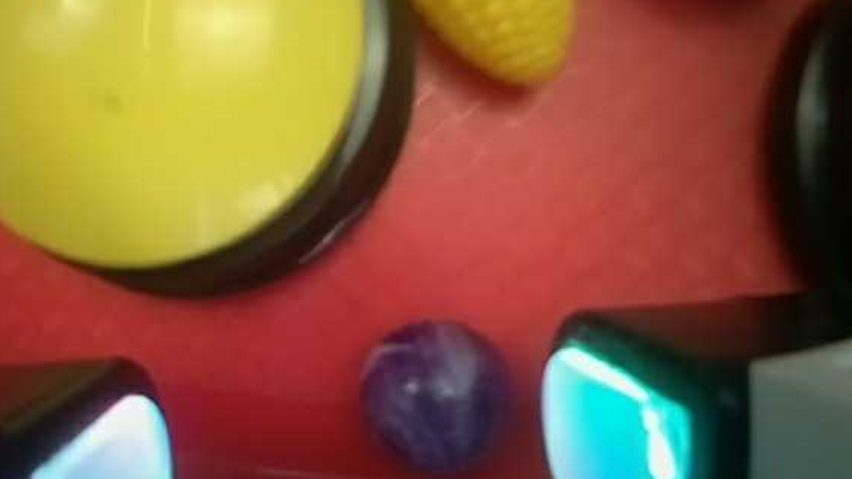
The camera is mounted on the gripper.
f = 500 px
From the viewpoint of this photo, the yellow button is 67 millimetres away.
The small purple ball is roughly 25 millimetres across.
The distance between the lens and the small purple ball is 78 millimetres.
